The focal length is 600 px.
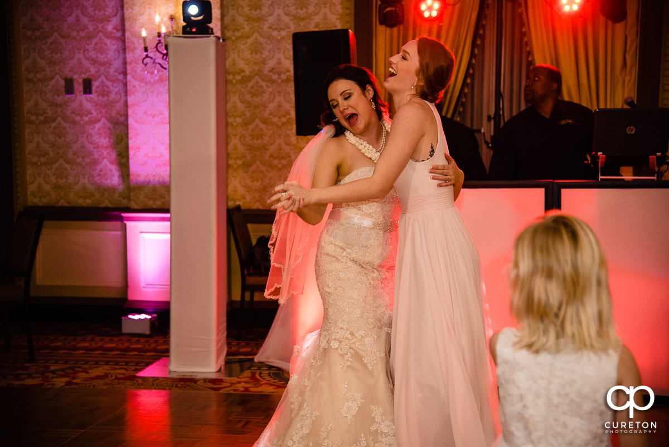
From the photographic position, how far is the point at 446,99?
5.63m

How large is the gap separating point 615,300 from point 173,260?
277cm

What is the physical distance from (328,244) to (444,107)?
351 cm

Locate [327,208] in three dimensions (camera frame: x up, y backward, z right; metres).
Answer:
(0.07, -2.88, -0.03)

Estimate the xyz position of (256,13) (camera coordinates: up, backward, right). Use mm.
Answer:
(2042, -5824, -758)

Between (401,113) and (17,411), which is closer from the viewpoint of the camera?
(401,113)

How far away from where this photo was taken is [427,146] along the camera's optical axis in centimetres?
223

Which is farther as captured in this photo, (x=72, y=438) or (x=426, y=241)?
(x=72, y=438)

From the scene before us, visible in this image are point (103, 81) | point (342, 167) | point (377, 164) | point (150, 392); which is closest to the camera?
point (377, 164)

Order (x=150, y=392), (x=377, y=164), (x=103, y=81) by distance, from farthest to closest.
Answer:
(x=103, y=81), (x=150, y=392), (x=377, y=164)

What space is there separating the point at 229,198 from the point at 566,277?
4.96 m

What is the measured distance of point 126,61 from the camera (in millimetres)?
5773

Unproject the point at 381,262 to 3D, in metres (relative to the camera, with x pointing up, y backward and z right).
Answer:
(-0.16, -2.49, 0.20)

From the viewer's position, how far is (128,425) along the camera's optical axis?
3.21 m

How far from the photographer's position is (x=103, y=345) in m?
5.14

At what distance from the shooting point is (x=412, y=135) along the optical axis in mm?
2139

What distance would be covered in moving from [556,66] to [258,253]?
3.19 m

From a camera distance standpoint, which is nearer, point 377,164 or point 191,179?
point 377,164

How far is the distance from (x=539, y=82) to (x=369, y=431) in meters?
3.60

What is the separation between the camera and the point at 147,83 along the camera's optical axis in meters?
5.75

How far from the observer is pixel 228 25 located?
19.3 ft

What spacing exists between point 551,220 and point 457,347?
3.08ft

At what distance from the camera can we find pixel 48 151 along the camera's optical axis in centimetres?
627
